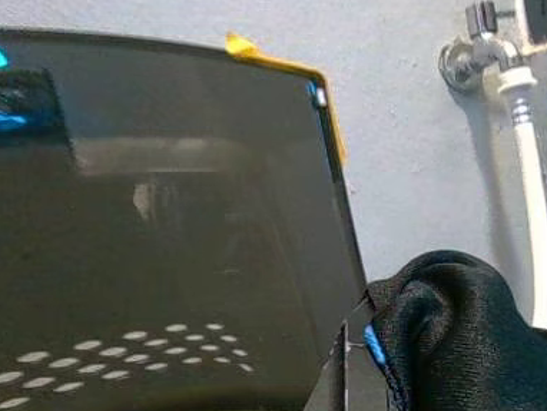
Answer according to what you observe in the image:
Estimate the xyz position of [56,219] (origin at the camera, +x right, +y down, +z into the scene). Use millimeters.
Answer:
(-95, 7, 262)

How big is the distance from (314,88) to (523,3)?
39.6 cm

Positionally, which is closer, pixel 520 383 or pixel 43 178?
pixel 520 383

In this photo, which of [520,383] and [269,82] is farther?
[269,82]

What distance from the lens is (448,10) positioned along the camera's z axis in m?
0.55

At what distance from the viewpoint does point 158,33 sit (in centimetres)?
42.4

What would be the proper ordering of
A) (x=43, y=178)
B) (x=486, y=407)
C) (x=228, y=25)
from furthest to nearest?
(x=228, y=25) → (x=43, y=178) → (x=486, y=407)

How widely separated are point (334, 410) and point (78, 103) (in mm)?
222

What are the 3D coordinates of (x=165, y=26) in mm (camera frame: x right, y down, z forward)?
(-76, -127, 427)

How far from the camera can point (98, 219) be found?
0.27 metres

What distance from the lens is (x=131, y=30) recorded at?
1.361 ft

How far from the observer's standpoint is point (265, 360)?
0.978 ft

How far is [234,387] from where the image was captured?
0.959 ft

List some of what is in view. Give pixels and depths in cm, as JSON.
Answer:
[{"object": "white hose", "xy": [531, 211], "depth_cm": 49.5}, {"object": "tap", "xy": [486, 42], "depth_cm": 53.7}]

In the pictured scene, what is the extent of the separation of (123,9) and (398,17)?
24.6 centimetres

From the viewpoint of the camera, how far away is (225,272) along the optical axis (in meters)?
0.29

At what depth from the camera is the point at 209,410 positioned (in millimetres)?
288

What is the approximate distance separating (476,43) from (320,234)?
33.4 cm
